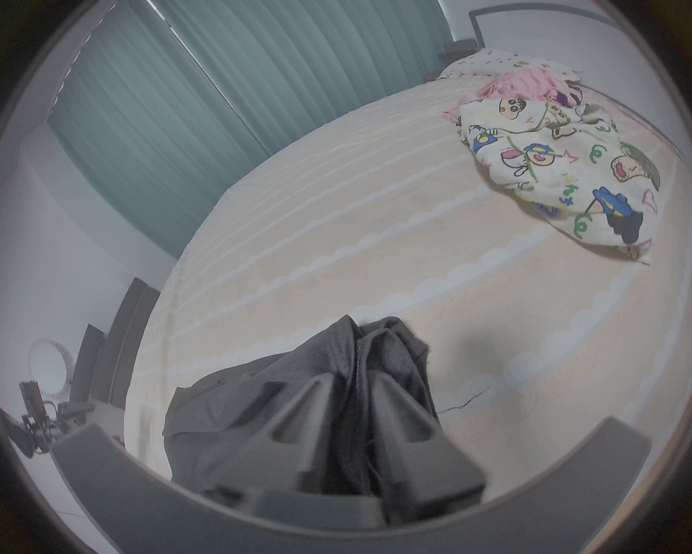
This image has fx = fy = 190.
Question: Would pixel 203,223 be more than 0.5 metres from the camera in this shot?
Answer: yes

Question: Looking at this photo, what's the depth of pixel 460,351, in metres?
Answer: 0.099

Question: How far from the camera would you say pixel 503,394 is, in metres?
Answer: 0.074

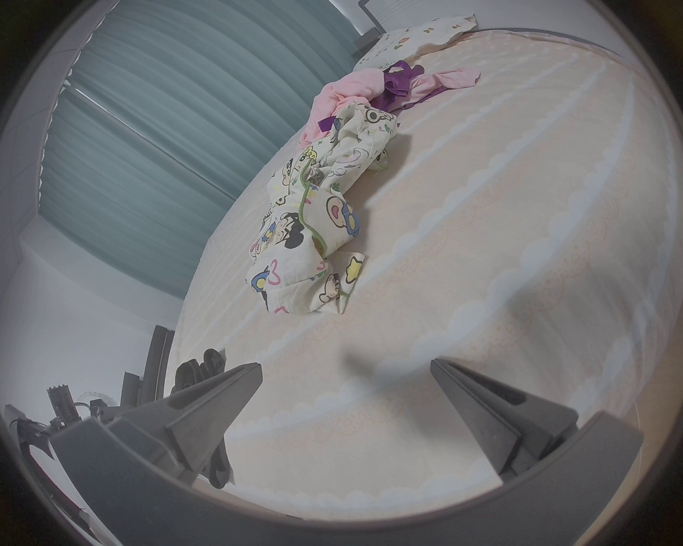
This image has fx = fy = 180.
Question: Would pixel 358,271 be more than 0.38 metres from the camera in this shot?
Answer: no

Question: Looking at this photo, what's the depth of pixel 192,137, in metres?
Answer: 0.953

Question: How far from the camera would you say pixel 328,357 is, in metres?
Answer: 0.138

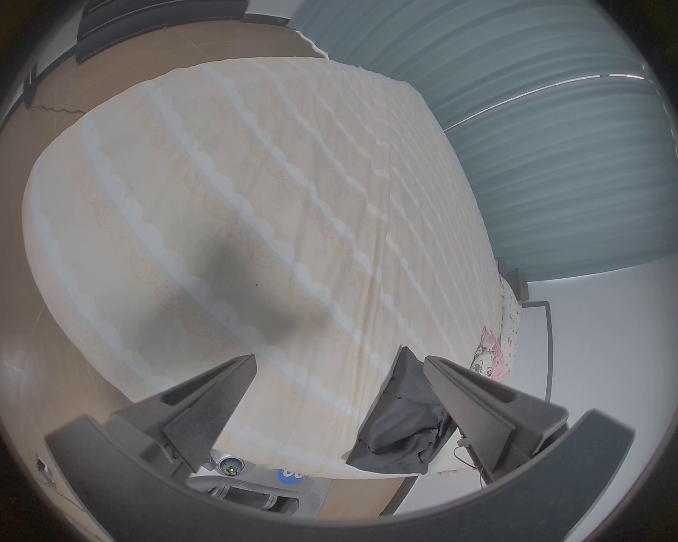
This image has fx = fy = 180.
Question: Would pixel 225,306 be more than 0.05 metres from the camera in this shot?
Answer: yes

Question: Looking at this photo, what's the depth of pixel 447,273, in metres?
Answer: 0.411

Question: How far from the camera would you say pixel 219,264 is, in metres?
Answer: 0.130

